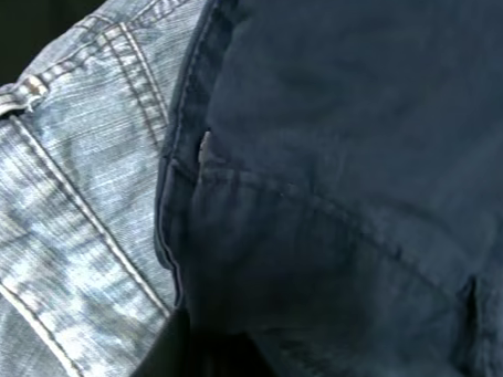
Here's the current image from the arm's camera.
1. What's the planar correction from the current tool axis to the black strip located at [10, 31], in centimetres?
10.3 centimetres to the left, then 6.3 centimetres up
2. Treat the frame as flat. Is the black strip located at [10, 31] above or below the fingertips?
above
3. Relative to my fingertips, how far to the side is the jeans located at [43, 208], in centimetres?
6.9 centimetres to the left
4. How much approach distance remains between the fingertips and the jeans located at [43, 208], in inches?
2.4 inches
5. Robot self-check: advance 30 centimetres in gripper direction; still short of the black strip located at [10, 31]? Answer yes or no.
no
